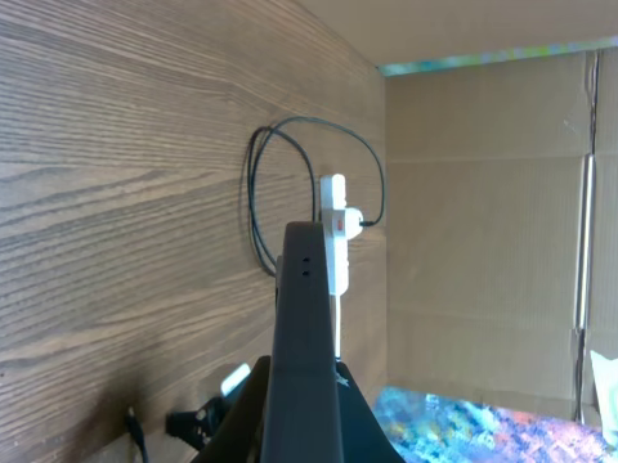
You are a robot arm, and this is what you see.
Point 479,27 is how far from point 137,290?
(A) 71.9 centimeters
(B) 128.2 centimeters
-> A
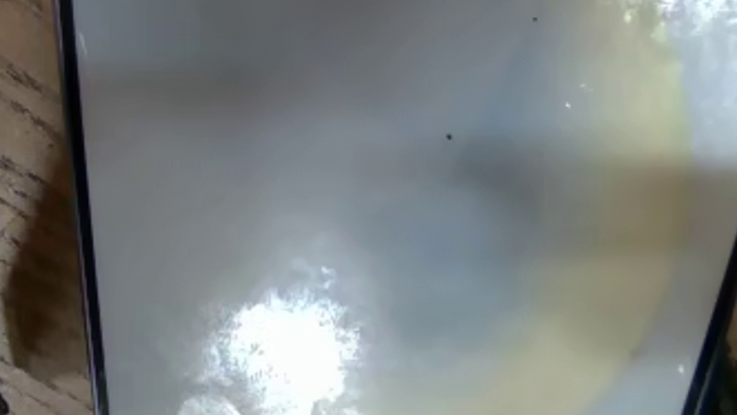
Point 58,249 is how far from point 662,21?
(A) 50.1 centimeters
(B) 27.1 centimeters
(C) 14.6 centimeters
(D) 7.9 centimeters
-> D
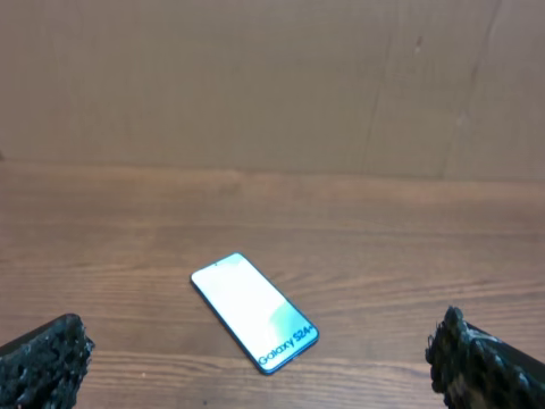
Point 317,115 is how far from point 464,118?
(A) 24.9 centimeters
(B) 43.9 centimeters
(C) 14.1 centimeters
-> A
